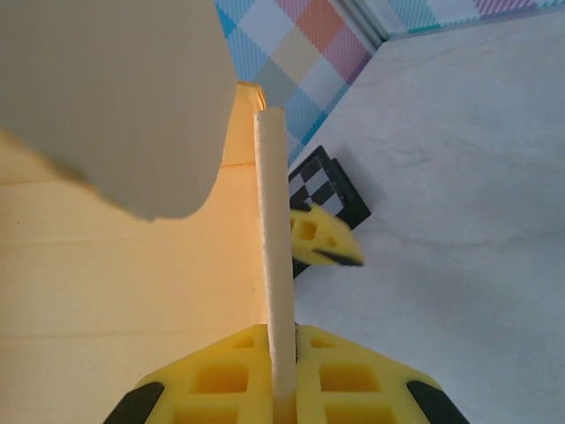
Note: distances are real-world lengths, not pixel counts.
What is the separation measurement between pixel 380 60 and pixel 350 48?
0.10 m

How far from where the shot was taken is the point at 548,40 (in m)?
0.42

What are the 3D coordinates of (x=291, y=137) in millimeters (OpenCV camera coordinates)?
(30, -173, 792)

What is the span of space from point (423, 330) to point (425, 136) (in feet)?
0.91

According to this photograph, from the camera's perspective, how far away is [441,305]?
347 mm

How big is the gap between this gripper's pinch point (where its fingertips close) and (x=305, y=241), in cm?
9.6

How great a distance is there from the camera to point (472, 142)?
1.396ft

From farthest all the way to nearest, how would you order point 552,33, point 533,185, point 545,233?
point 552,33
point 533,185
point 545,233

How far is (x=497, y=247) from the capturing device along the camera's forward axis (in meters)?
0.34

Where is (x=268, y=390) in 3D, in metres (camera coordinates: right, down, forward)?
(-0.002, 0.031, 0.060)

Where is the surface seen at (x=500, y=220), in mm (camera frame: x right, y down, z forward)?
(225, 7, 349)

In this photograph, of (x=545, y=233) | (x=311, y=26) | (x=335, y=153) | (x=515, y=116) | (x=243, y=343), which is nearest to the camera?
(x=243, y=343)

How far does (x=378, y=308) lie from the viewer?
1.310ft

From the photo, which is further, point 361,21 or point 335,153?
point 361,21

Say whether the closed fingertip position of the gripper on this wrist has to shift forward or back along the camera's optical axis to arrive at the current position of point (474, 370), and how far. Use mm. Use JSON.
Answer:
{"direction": "forward", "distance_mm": 203}

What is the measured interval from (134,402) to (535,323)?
0.33 meters

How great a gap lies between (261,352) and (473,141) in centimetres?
44.4

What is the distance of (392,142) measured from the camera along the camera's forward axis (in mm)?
540

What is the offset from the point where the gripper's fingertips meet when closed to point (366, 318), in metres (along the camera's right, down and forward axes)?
(0.102, 0.088, 0.311)

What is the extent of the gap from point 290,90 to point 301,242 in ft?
2.10

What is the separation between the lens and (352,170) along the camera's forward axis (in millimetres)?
578

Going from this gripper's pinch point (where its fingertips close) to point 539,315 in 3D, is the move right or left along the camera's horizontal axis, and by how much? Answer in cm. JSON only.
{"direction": "right", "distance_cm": 21.4}

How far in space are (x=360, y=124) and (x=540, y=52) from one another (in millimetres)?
275

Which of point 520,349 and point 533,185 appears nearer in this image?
point 520,349

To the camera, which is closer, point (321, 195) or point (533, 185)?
point (533, 185)

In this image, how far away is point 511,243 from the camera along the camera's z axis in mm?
329

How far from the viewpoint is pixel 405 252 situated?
41.3 centimetres
